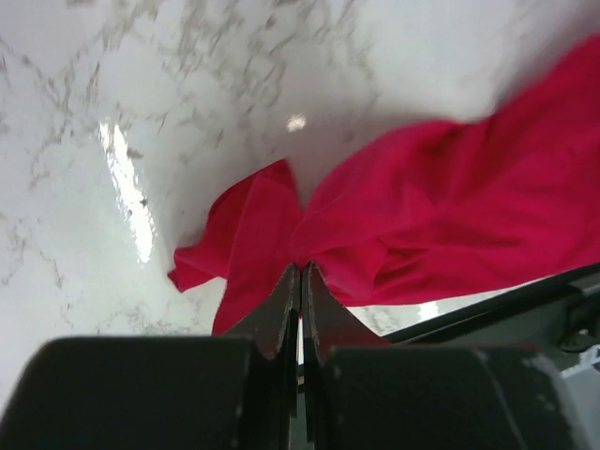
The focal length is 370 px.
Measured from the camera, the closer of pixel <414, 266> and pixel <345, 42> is pixel <345, 42>.
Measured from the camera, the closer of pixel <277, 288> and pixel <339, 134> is pixel <277, 288>.
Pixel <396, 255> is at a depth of 12.6in.
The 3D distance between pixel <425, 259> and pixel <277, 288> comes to 9.8in.
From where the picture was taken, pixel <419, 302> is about 13.6in away.
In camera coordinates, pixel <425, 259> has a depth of 13.2in.
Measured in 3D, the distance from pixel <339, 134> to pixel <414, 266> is 5.5in.
